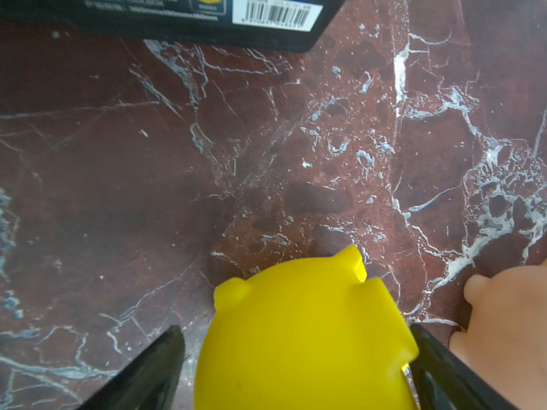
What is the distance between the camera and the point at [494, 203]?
20 cm.
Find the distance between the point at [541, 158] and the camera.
21 cm.
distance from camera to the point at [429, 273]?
19 cm.
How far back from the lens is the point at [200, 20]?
12 cm.
